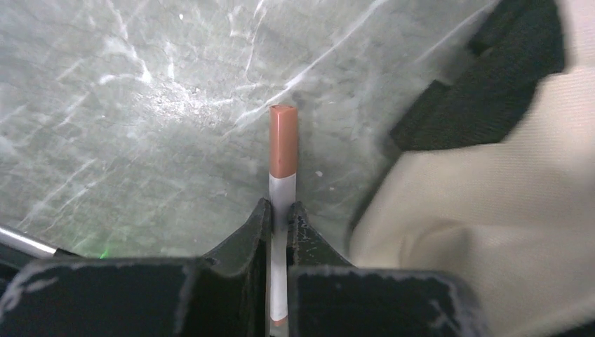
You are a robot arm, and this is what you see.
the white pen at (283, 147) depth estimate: 137 millimetres
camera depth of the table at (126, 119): 145 millimetres
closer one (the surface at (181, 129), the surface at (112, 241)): the surface at (181, 129)
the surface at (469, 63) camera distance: 135 millimetres
